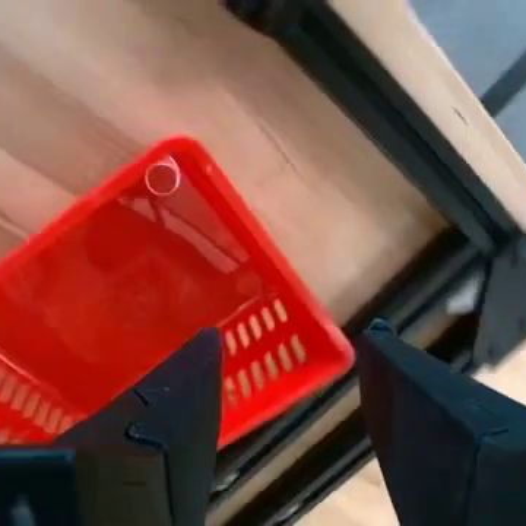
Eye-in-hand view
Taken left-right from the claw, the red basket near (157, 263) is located 5.3 cm left.
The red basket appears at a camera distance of 21.3 cm.
